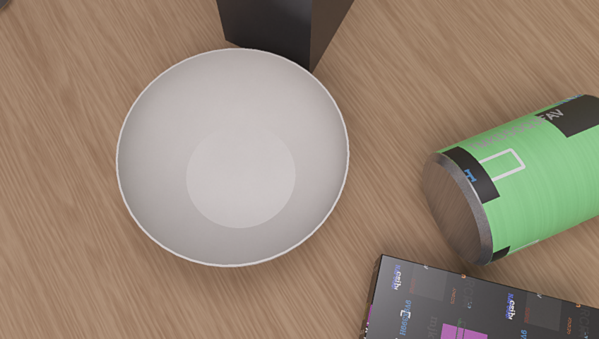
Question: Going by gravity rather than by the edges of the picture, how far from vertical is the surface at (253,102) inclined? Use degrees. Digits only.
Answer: 47

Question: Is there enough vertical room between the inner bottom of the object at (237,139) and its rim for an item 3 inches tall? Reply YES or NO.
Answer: NO

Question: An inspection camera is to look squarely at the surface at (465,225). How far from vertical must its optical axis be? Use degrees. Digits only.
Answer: 90

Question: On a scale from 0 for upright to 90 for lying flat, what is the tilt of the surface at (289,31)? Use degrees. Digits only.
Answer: 0

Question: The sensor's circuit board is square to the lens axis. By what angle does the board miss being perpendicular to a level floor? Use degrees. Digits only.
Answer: 71

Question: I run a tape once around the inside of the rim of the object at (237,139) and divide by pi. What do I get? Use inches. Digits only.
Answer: 5

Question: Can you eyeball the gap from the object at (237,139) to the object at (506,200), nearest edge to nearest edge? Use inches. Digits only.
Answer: 2

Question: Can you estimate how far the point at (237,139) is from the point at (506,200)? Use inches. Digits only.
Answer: 7

